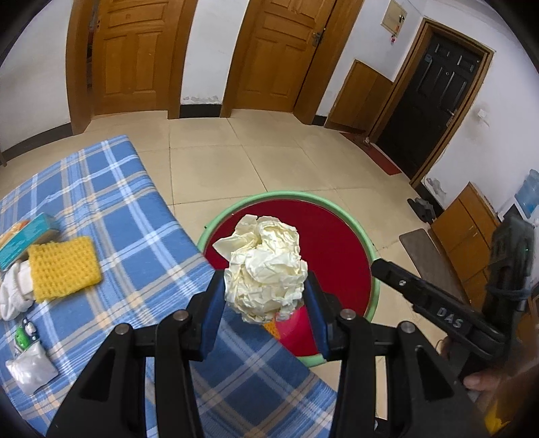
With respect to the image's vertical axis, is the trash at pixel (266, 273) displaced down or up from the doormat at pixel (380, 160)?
Down.
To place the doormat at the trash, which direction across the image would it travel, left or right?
Left.
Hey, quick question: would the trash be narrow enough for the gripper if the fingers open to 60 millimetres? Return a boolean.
True
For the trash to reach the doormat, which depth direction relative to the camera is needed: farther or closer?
Farther.
